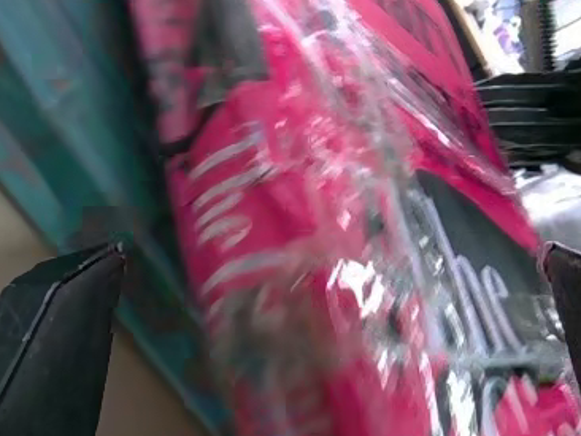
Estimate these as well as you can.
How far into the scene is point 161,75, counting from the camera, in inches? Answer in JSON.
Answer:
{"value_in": 4.6}
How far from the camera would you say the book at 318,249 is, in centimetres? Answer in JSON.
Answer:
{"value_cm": 9.5}
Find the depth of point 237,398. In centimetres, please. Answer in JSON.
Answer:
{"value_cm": 9.5}
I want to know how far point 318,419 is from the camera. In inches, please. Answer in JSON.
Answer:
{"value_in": 3.5}
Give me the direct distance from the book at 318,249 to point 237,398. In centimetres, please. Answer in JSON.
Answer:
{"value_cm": 2.6}
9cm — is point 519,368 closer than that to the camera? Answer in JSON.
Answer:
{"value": false}
